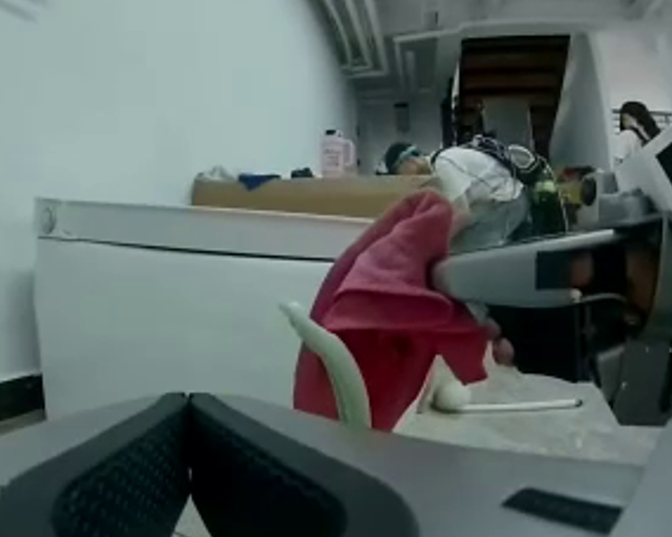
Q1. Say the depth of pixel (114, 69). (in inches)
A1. ~28.7 inches

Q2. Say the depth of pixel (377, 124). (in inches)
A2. ~190.7 inches

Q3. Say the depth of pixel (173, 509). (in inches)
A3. ~3.6 inches

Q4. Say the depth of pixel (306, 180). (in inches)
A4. ~42.2 inches

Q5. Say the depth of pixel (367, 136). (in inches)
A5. ~191.5 inches

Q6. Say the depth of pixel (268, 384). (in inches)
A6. ~15.7 inches

